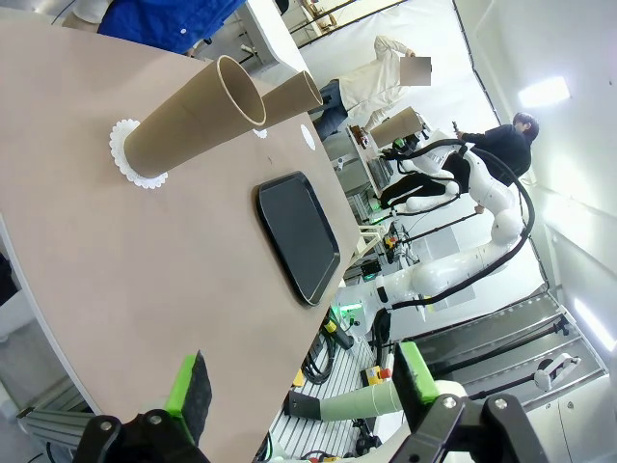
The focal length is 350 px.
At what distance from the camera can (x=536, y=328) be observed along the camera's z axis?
348.7 cm

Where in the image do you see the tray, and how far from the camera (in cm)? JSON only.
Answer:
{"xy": [296, 233], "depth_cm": 75.0}

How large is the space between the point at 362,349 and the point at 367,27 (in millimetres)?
2729

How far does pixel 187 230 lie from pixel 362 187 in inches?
102.47

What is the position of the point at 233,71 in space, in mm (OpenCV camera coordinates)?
(-82, -185, 362)

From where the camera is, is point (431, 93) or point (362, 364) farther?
point (431, 93)

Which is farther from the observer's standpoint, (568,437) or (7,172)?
(568,437)

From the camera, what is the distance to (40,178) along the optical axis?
0.255m

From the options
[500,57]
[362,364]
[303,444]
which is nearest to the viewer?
[303,444]

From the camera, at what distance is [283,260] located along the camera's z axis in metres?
0.638

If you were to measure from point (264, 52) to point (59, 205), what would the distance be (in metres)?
1.239

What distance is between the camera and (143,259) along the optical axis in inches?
13.80

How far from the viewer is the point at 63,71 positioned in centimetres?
30.2

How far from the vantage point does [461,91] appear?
3054 millimetres

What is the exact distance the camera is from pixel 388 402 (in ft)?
2.508

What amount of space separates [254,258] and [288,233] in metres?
0.159

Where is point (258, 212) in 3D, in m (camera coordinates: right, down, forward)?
(-0.087, -0.041, 0.634)

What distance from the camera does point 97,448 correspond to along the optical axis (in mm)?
69
